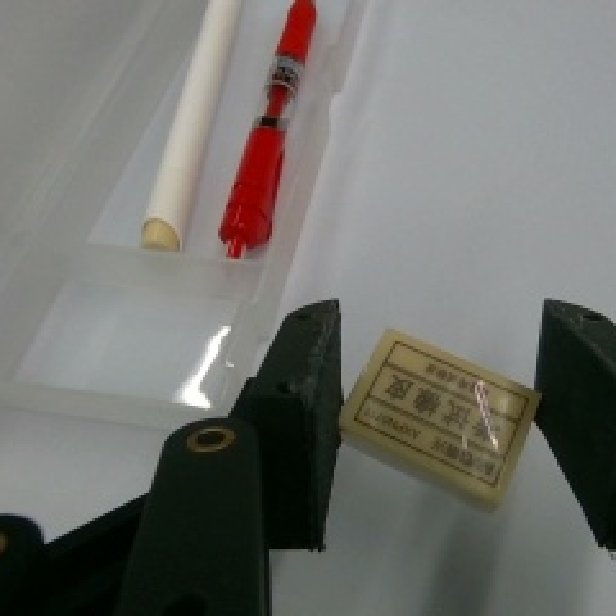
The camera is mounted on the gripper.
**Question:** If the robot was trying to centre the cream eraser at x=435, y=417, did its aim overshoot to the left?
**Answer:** Yes

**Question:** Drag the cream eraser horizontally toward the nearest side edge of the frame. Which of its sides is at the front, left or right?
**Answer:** Right

